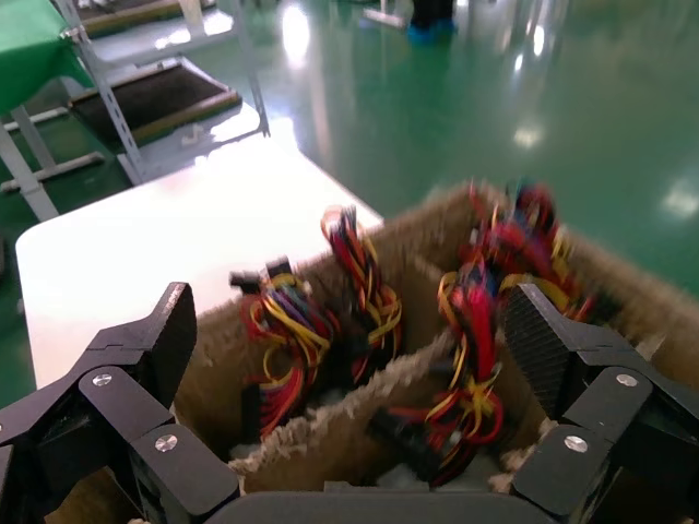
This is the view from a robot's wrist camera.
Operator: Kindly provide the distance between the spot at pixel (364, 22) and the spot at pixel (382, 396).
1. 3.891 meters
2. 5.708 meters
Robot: 1
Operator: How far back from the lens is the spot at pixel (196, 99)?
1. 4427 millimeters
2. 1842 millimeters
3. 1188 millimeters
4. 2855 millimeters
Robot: 2
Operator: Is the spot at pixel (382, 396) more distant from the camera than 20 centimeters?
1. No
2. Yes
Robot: 2
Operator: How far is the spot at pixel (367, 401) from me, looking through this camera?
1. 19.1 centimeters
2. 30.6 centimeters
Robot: 2
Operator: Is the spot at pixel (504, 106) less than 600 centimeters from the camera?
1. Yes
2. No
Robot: 1
